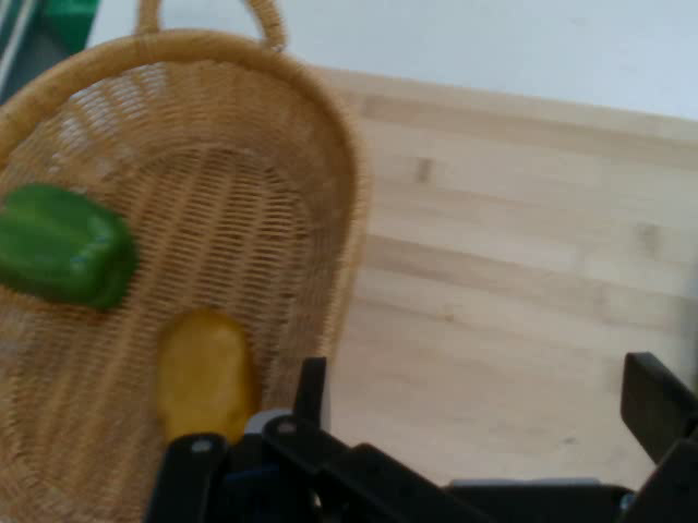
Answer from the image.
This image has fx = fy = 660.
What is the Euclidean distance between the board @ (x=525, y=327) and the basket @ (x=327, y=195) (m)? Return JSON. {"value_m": 0.153}
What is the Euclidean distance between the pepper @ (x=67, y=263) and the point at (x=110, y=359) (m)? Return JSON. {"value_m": 0.072}
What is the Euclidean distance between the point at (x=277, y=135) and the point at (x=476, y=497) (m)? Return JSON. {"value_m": 0.393}
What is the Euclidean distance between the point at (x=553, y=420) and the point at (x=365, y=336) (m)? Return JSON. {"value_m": 0.121}
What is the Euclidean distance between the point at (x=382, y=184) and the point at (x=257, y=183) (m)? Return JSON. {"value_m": 0.088}
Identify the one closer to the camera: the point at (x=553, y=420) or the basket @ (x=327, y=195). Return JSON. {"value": "point at (x=553, y=420)"}
